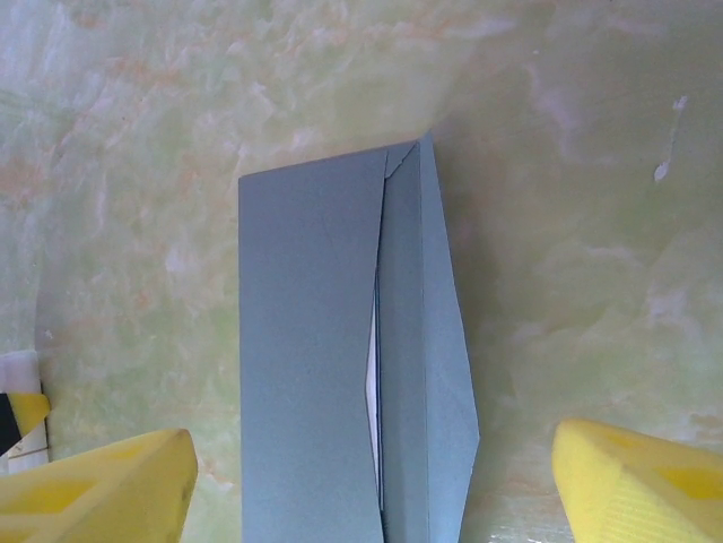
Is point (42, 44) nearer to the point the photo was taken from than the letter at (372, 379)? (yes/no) No.
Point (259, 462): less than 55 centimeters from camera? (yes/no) Yes.
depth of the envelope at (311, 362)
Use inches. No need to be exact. 9 inches.
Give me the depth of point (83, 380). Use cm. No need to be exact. 33 centimeters.
